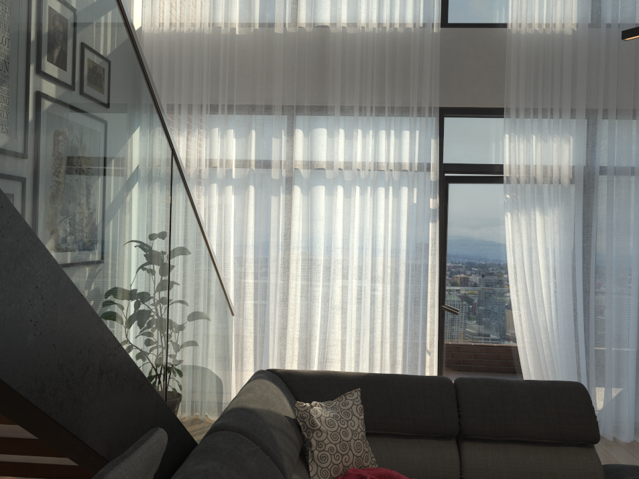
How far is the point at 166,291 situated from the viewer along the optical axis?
6.69 feet

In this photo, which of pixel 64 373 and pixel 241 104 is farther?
pixel 241 104

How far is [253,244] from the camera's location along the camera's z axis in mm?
4651

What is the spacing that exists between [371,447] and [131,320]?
5.03 ft

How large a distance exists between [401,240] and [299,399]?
6.57 feet

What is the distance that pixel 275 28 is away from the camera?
452 centimetres

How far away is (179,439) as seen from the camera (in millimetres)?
2087

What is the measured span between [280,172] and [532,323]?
2.18 m

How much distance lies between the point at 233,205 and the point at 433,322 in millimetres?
1754

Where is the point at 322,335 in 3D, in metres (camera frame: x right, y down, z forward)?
(0.03, 0.73, 4.51)

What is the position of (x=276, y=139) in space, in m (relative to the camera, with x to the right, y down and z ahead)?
(-0.33, -0.76, 4.51)

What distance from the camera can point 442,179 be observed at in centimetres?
467

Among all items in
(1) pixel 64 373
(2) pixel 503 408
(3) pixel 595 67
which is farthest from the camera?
(3) pixel 595 67

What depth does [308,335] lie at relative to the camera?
4.52 meters

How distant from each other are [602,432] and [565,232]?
154 centimetres

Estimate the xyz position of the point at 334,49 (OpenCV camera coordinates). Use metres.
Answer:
(0.12, -1.44, 4.49)

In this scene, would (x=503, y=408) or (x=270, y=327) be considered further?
(x=270, y=327)

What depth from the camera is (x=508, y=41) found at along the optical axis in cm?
449

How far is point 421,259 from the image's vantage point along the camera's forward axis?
4.44 meters

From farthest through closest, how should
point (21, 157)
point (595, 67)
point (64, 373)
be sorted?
point (595, 67) → point (64, 373) → point (21, 157)

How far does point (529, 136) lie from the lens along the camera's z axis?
4364mm

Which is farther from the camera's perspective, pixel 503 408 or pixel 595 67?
pixel 595 67

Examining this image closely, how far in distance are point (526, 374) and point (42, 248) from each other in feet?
12.2
